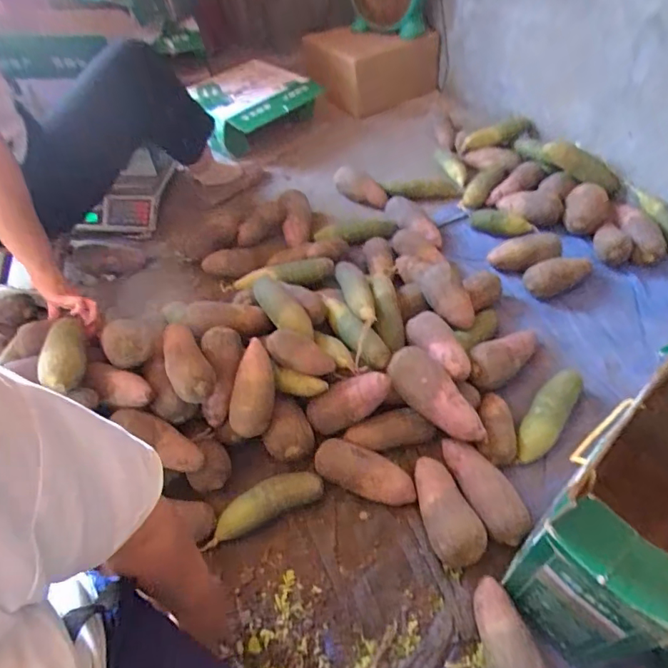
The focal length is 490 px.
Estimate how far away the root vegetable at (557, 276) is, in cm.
106.6
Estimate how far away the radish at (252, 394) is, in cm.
79.8
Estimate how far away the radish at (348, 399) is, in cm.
83.2
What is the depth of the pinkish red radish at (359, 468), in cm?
79.6
